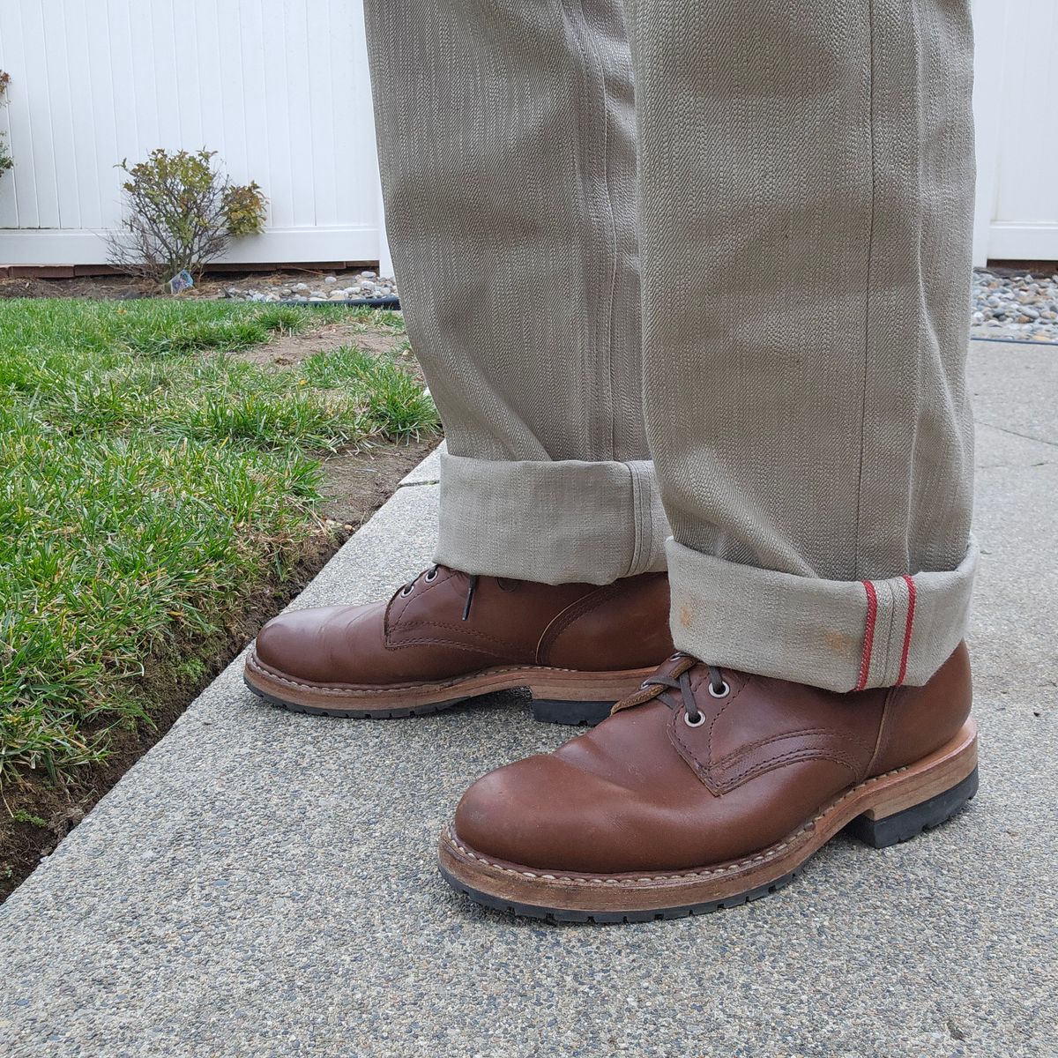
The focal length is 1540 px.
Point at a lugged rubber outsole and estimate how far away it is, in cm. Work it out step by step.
Position in the image: (617, 914)
Opposite edges: (458, 892), (798, 873)
Size in pixels = √((798 - 458)² + (892 - 873)²) = 341 px
Actual size ≈ 16.6 cm
Depth = focal length × actual size / size in pixels = 1540 × 16.6 / 341 = 75.0 cm
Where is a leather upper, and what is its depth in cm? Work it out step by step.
Position in the image: (704, 771)
Opposite edges: (459, 835), (967, 704)
Size in pixels = √((967 - 459)² + (835 - 704)²) = 525 px
Actual size ≈ 26.4 cm
Depth = focal length × actual size / size in pixels = 1540 × 26.4 / 525 = 77.4 cm
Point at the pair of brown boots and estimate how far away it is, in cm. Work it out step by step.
Position in the image: (647, 756)
Opposite edges: (250, 661), (954, 809)
Size in pixels = √((954 - 250)² + (809 - 661)²) = 719 px
Actual size ≈ 36.8 cm
Depth = focal length × actual size / size in pixels = 1540 × 36.8 / 719 = 78.8 cm
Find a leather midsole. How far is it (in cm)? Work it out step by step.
Position in the image: (713, 877)
Opposite edges: (467, 885), (975, 763)
Size in pixels = √((975 - 467)² + (885 - 763)²) = 522 px
Actual size ≈ 25.8 cm
Depth = focal length × actual size / size in pixels = 1540 × 25.8 / 522 = 76.1 cm
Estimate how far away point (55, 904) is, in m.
0.777
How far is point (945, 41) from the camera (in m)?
0.715
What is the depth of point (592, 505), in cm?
92.6
